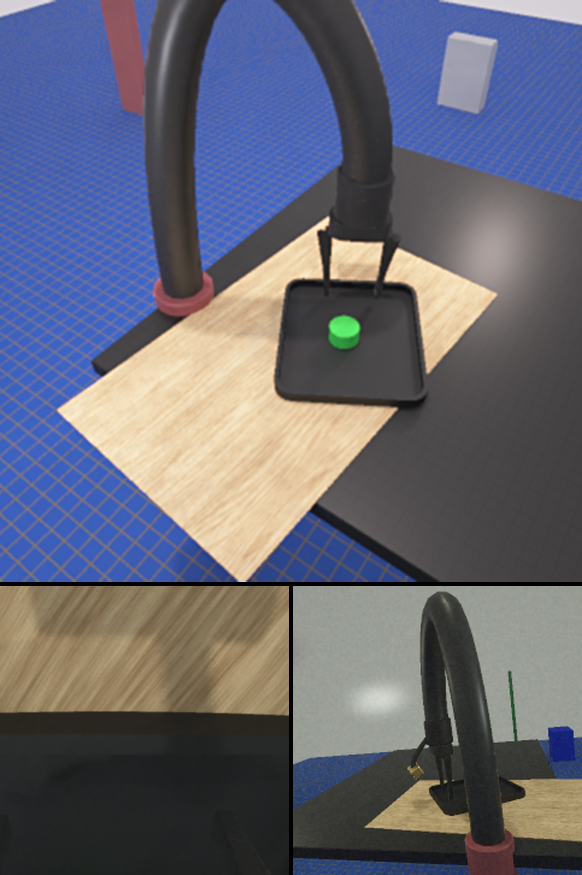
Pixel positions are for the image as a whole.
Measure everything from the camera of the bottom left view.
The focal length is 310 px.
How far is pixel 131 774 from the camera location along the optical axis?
0.334 feet

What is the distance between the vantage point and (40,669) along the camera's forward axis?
0.09 meters

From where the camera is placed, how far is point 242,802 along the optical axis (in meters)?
0.11

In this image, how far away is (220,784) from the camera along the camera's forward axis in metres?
0.11

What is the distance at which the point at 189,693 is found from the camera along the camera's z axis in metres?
0.09

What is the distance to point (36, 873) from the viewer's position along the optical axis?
0.399 ft

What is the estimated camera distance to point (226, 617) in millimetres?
85

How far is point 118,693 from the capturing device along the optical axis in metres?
0.09
